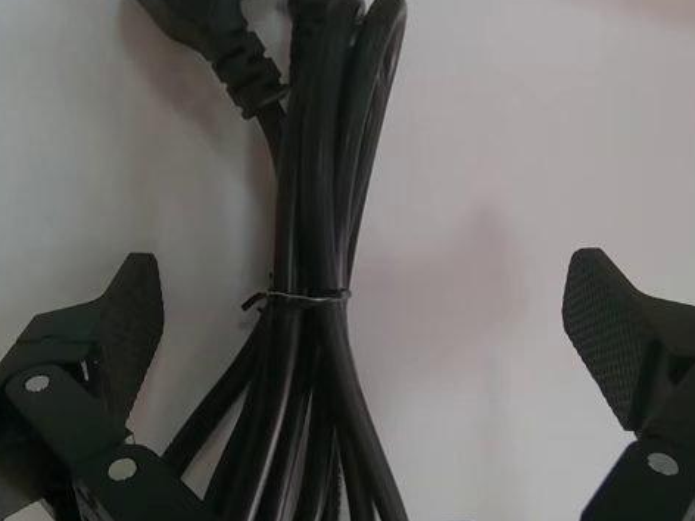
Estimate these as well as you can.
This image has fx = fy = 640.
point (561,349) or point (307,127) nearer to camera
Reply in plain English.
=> Point (307,127) is closer to the camera.
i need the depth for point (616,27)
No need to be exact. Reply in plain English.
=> 0.23 m from the camera.
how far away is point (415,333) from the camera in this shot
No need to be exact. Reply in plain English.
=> The camera is 0.19 m from point (415,333).
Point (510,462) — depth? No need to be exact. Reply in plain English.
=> Looks like 0.21 m.
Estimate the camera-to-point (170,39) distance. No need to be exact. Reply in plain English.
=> Looks like 0.16 m.
